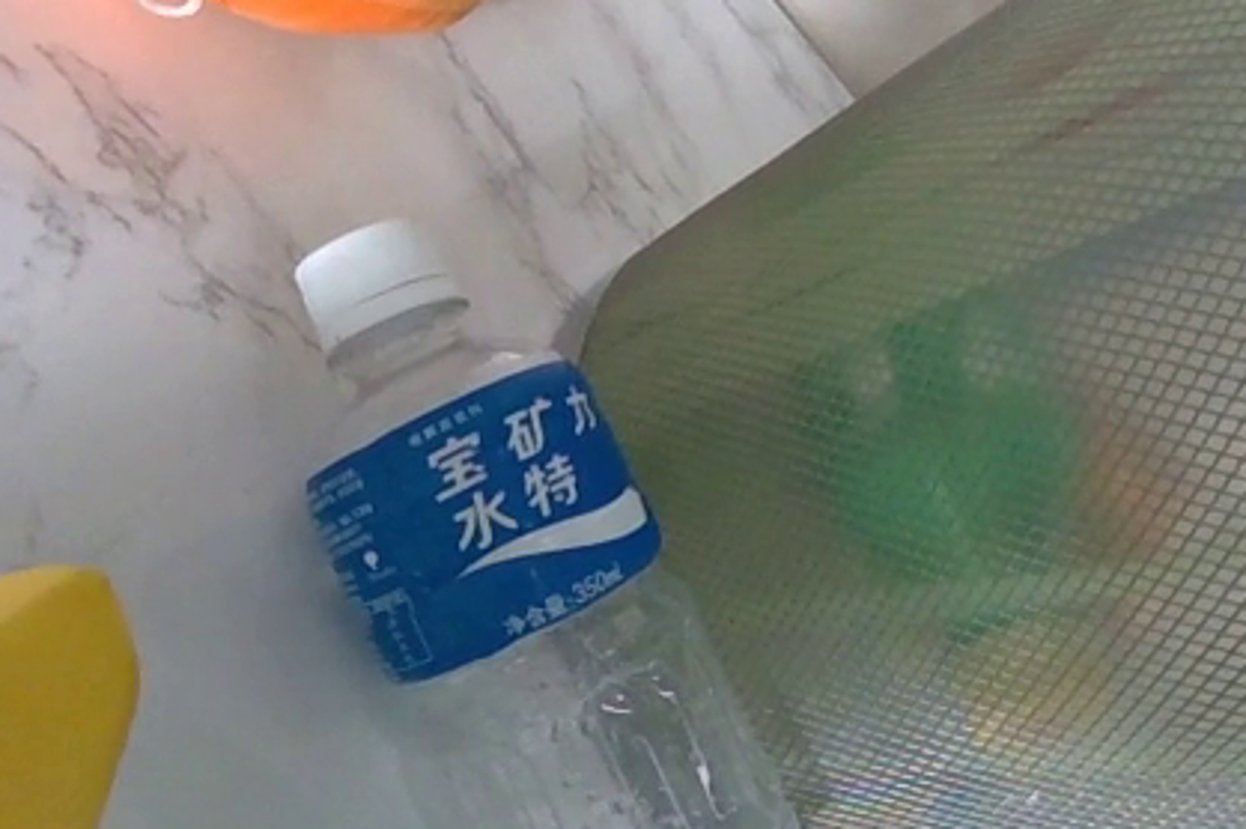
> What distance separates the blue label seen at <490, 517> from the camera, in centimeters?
22.0 centimeters
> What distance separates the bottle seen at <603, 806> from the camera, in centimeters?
21.9 centimeters
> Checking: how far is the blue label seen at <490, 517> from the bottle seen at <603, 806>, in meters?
0.059 meters
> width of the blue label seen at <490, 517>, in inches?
2.3 inches
